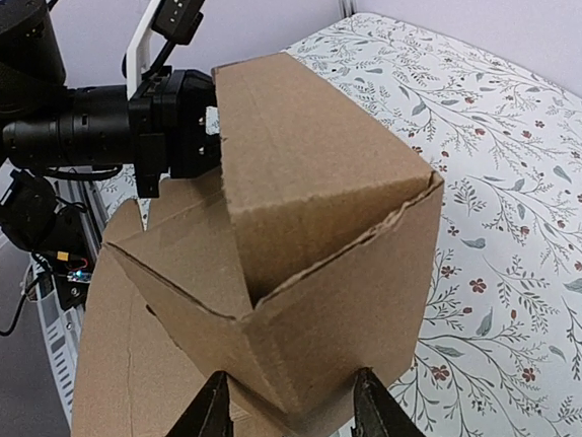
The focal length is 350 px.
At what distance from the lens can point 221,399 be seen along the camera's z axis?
79mm

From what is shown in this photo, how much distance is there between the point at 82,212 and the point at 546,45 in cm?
82.3

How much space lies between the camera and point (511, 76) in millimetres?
481

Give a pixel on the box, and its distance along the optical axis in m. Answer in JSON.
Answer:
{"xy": [315, 199], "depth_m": 0.069}

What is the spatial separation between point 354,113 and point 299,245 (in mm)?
55

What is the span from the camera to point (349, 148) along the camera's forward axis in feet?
0.280

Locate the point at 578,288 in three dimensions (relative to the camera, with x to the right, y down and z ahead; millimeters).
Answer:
(303, 77, 273)

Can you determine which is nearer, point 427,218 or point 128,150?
point 427,218

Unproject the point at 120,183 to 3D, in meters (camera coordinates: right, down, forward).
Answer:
(-0.280, -0.057, 0.518)

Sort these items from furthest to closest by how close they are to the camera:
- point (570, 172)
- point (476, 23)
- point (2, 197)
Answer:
1. point (476, 23)
2. point (570, 172)
3. point (2, 197)

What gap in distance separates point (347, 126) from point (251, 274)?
2.05 inches

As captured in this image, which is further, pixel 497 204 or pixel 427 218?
pixel 497 204

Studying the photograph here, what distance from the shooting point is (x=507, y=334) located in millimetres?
273

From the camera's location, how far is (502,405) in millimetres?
237

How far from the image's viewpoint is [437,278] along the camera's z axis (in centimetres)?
32.5

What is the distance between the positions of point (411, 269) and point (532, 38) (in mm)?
620

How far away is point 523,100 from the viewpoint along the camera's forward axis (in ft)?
1.453

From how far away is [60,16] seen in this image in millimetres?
405
